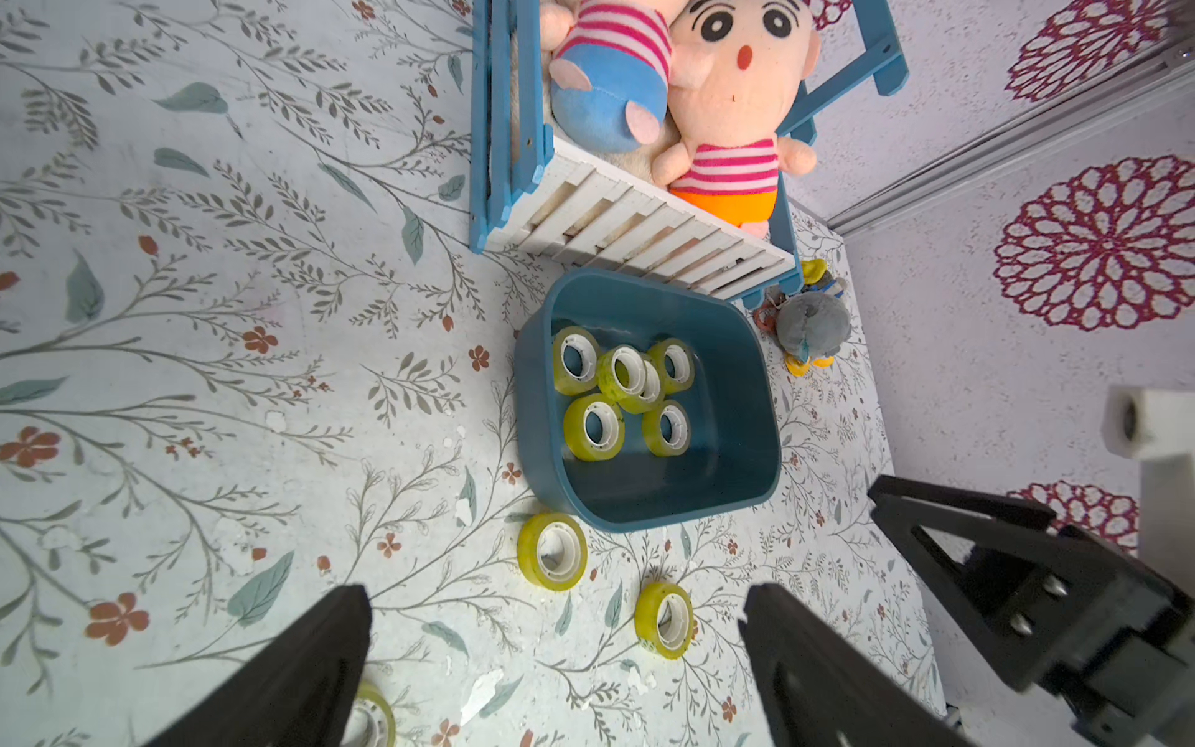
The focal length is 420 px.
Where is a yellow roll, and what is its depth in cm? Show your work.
Pixel: (554, 551)
Edge pixels: (516, 552), (587, 552)
Size in the image = 587 - 516 = 71 px
Physical size ≈ 5.0 cm
Distance = focal length * physical size / size in the image = 420 * 5.0 / 71 = 29.6 cm
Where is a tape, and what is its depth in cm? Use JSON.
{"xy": [670, 444], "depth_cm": 37.1}
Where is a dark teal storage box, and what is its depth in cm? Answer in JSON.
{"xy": [637, 491], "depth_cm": 35.7}
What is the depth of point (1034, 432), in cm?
61.5
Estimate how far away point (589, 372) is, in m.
0.34
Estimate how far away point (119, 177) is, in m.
0.21
